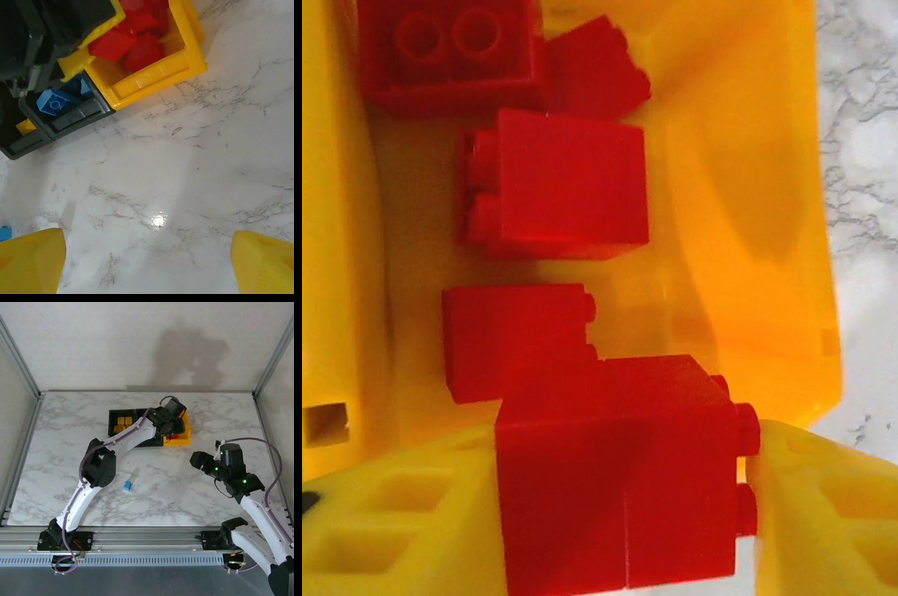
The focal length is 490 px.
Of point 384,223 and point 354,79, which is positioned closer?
point 354,79

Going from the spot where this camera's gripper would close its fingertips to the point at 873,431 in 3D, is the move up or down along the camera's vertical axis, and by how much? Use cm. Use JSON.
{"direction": "down", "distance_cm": 3.7}

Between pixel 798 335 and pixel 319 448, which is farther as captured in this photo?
pixel 798 335

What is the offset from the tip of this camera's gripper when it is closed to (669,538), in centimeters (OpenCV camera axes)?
(0.5, 1.1, -1.4)

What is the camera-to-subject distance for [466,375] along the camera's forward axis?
0.444ft

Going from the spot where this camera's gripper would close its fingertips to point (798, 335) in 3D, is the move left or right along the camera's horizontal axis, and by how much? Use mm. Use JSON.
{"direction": "right", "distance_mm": 46}

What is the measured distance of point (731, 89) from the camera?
0.140 metres

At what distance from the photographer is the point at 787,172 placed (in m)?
0.124

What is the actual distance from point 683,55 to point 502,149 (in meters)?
0.082

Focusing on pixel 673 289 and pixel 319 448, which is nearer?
pixel 319 448

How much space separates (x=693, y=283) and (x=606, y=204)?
5.7 cm

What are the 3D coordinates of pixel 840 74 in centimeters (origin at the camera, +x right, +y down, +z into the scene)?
(11.4, -10.6, 22.3)

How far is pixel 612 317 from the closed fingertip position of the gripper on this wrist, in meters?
0.090

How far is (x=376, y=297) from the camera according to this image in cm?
11.7

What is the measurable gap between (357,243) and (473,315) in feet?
0.143

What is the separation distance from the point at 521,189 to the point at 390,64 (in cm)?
5.8

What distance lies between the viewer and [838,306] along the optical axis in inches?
8.84

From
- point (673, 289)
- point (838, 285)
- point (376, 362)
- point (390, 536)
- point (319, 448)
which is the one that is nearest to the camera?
point (390, 536)

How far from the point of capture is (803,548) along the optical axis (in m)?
0.062

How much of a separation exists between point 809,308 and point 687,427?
0.062 m

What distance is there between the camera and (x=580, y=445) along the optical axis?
0.256ft

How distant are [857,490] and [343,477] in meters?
0.075

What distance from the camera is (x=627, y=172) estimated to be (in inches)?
5.00

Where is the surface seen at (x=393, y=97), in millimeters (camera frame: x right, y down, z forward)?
(-57, -56, 137)

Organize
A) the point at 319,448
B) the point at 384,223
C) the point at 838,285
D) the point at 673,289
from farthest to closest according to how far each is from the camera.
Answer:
the point at 838,285 → the point at 673,289 → the point at 384,223 → the point at 319,448

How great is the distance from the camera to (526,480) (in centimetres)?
7.8

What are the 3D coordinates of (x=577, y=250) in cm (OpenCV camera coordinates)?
(-0.6, -1.4, 14.2)
